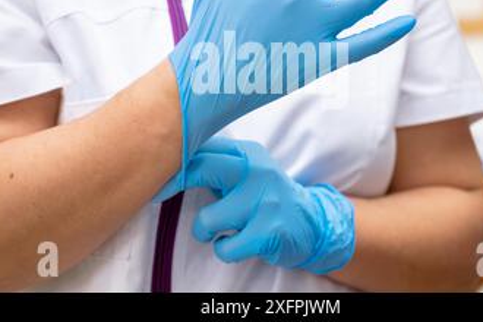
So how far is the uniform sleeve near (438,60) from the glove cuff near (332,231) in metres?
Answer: 0.207
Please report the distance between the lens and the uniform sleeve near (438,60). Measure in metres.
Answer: 1.126
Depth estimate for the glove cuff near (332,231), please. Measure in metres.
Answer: 1.029
